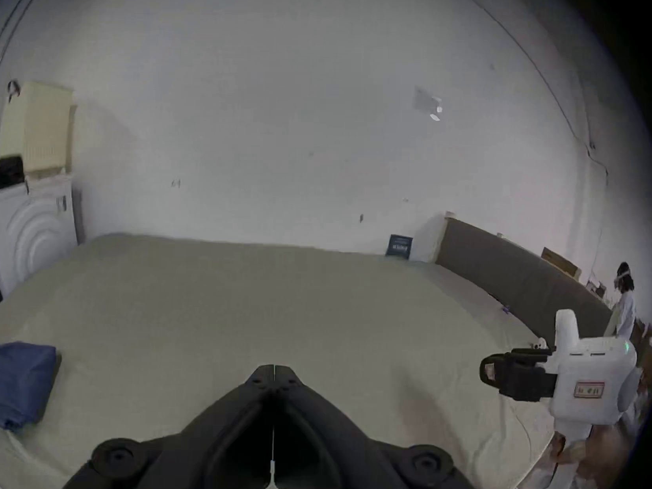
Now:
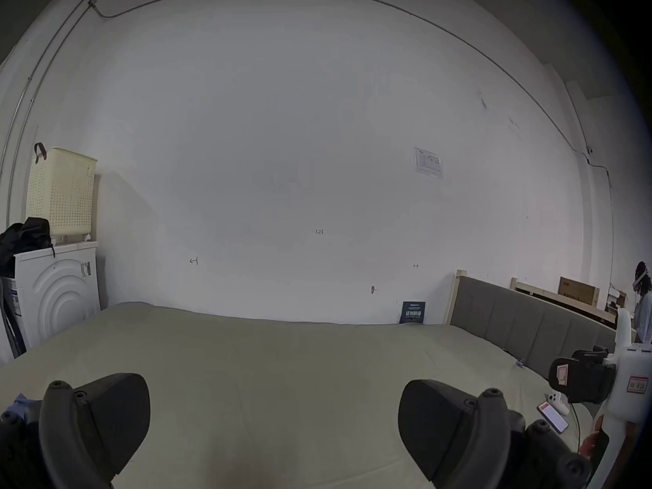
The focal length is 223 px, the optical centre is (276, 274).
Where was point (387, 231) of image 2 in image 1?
[380, 162]
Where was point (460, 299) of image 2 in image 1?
[447, 240]
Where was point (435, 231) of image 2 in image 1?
[427, 170]
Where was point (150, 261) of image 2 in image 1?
[129, 187]
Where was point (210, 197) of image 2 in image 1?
[195, 116]
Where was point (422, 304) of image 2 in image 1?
[410, 240]
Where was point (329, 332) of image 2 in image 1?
[317, 256]
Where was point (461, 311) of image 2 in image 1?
[447, 252]
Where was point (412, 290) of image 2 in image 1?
[400, 225]
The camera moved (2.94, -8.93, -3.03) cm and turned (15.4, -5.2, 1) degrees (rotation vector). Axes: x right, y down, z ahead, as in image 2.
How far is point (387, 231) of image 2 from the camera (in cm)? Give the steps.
Same point in image 1: (380, 162)
Lens distortion: too large to triangulate
Estimated depth ~ 111.3 cm
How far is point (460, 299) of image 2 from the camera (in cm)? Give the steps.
Same point in image 1: (447, 240)
Lens distortion: too large to triangulate
Estimated depth ~ 104.4 cm
